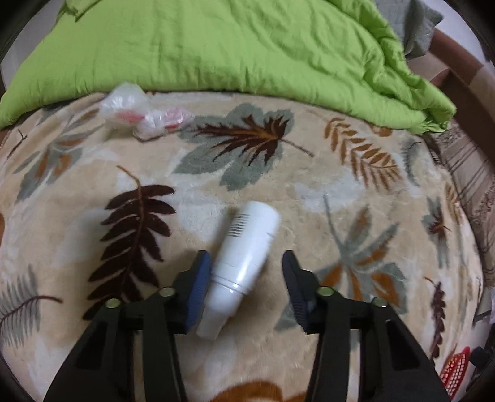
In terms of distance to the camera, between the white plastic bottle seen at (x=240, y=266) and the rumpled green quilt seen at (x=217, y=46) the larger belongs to the rumpled green quilt.
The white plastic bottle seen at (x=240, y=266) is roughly 1in across.
